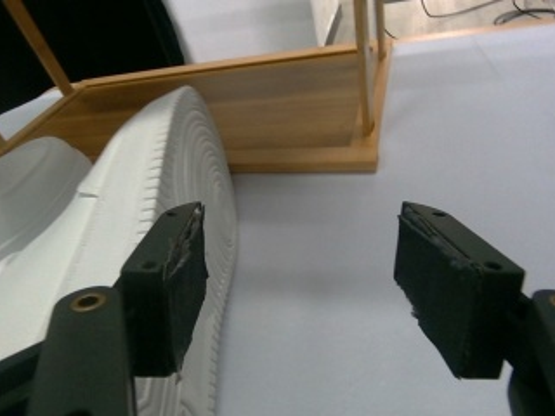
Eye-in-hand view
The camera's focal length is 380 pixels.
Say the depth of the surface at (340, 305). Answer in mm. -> 209
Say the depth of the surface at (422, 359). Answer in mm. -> 179
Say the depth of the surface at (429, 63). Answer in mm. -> 377
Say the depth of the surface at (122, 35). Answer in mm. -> 1539
